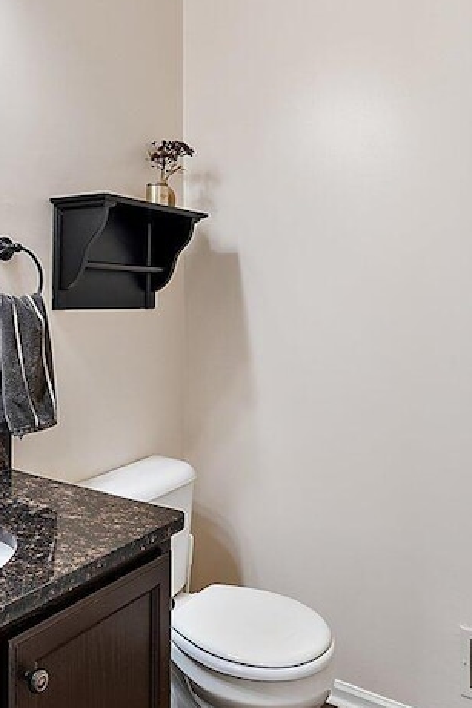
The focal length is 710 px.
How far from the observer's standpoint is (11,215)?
67.5 inches

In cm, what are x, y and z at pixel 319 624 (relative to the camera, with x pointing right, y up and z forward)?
(20, -67, 184)

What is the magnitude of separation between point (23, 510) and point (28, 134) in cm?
95

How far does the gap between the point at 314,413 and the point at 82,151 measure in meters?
1.06

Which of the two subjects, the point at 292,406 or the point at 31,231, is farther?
the point at 292,406

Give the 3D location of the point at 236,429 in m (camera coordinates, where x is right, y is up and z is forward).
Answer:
(-0.01, -0.25, 2.41)

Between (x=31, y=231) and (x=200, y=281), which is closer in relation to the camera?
(x=31, y=231)

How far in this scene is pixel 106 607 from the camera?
47.9 inches

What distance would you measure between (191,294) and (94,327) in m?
0.51

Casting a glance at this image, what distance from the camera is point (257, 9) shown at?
2.25 meters

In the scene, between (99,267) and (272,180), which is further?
(272,180)

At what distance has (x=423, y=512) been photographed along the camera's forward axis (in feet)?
6.91

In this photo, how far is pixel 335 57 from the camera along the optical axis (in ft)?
6.98

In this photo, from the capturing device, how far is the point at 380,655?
87.1 inches

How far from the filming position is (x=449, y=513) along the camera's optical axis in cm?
207

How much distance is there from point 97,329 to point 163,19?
1087 mm

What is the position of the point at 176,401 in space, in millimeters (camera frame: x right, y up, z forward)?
(-214, -158, 2450)

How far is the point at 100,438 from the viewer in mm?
2088

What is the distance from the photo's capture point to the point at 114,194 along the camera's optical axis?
1949 millimetres

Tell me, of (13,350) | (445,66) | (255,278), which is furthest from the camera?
(255,278)

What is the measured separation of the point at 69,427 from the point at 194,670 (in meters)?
0.69

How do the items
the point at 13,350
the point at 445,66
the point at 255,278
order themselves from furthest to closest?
the point at 255,278 > the point at 445,66 > the point at 13,350

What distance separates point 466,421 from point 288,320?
0.60 meters
